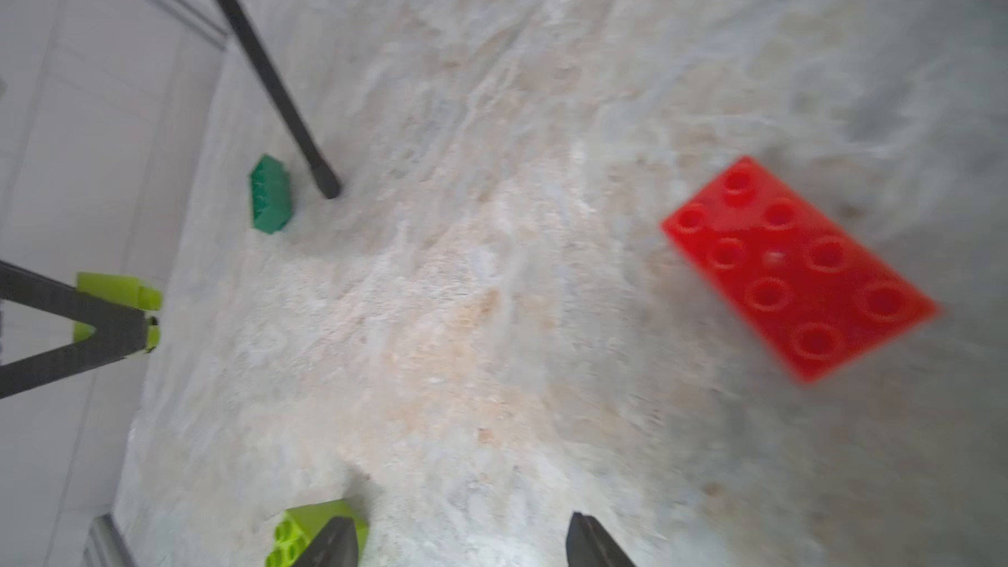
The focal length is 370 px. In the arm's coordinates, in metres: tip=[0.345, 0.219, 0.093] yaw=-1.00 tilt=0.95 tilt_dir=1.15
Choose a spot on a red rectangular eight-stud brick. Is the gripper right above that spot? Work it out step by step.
Red rectangular eight-stud brick: at (796, 266)
Going straight down, the gripper lands at: (575, 496)
Error right in the picture ≈ 0.081 m
Error up in the picture ≈ 0.068 m
Picture right, in the arm's axes = (cos(yaw), sin(yaw)) = (cos(-1.00), sin(-1.00)) = (0.540, -0.841)
Picture up, in the arm's axes = (-sin(yaw), cos(yaw)) = (0.841, 0.540)
Move = error right · picture right + error up · picture up = 0.081 · (0.540, -0.841) + 0.068 · (0.841, 0.540) = (0.101, -0.031) m
Goal = tip + move = (0.345, 0.219) + (0.101, -0.031) = (0.446, 0.188) m
Length of the move = √(0.101² + (-0.031)²) = 0.106 m
Lined up (within 0.02 m)? 0.106 ≥ 0.02, so no
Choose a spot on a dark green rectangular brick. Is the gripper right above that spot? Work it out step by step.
Dark green rectangular brick: at (270, 195)
Going straight down, the gripper lands at: (575, 496)
Error right in the picture ≈ -0.248 m
Error up in the picture ≈ 0.212 m
Picture right, in the arm's axes = (cos(yaw), sin(yaw)) = (cos(-1.00), sin(-1.00)) = (0.540, -0.841)
Picture up, in the arm's axes = (-sin(yaw), cos(yaw)) = (0.841, 0.540)
Move = error right · picture right + error up · picture up = -0.248 · (0.540, -0.841) + 0.212 · (0.841, 0.540) = (0.044, 0.323) m
Goal = tip + move = (0.345, 0.219) + (0.044, 0.323) = (0.389, 0.542) m
Length of the move = √(0.044² + 0.323²) = 0.326 m
Lined up (within 0.02 m)? 0.326 ≥ 0.02, so no
